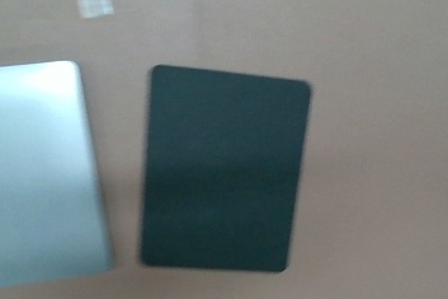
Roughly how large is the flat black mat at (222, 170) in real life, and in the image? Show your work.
True size ≈ 20.6 cm
Edge pixels: (214, 269), (231, 73)
Apparent size = √((231 - 214)² + (269 - 73)²) = 197 px
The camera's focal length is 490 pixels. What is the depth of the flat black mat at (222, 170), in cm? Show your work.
Depth = focal length · true size / apparent size = 490 · 20.6 / 197 = 51.2 cm
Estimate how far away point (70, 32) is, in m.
0.455
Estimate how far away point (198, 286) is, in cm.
54.0
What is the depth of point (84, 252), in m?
0.501
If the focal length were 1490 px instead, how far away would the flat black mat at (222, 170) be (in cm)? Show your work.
Depth = focal length · true size / apparent size = 1490 · 20.6 / 197 = 155.8 cm
